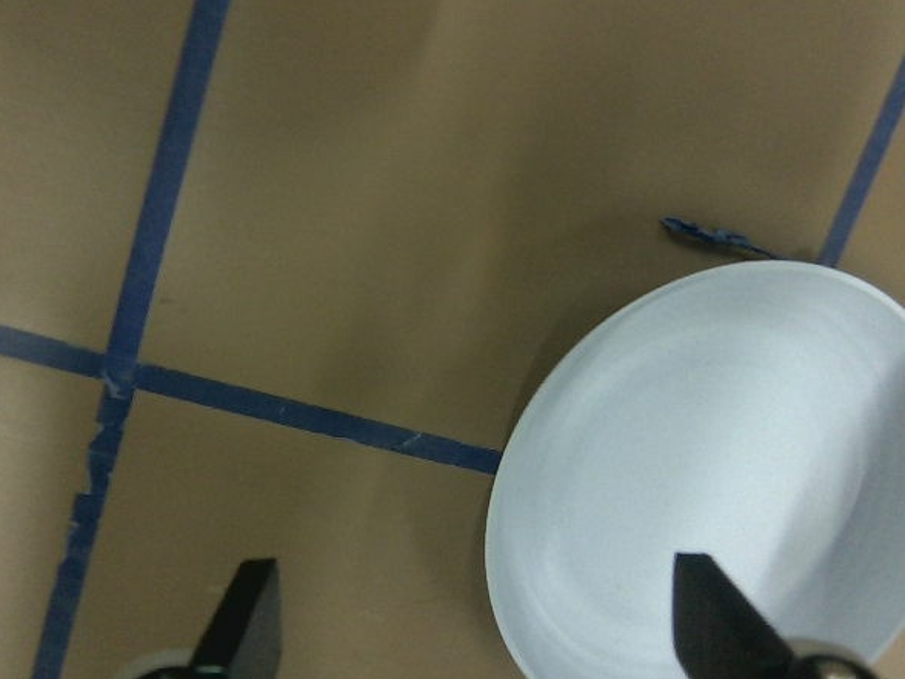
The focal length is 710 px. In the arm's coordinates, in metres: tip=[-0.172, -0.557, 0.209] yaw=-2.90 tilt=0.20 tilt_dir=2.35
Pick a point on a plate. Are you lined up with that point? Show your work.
Plate: at (721, 474)
Going straight down, the gripper lands at: (416, 384)
Gap right in the picture ~ 0.132 m
Gap up in the picture ~ -0.048 m
Picture right, in the arm's axes = (cos(yaw), sin(yaw)) = (cos(-2.90), sin(-2.90)) = (-0.971, -0.239)
Picture up, in the arm's axes = (-sin(yaw), cos(yaw)) = (0.239, -0.971)
Move = gap right * picture right + gap up * picture up = 0.132 * (-0.971, -0.239) + (-0.048) * (0.239, -0.971) = (-0.140, 0.015) m
New position = tip + move = (-0.172, -0.557) + (-0.140, 0.015) = (-0.312, -0.542) m
Distance to move = sqrt((-0.140)**2 + 0.015**2) = 0.141 m
Lined up (within 0.02 m)? 0.141 >= 0.02, so no
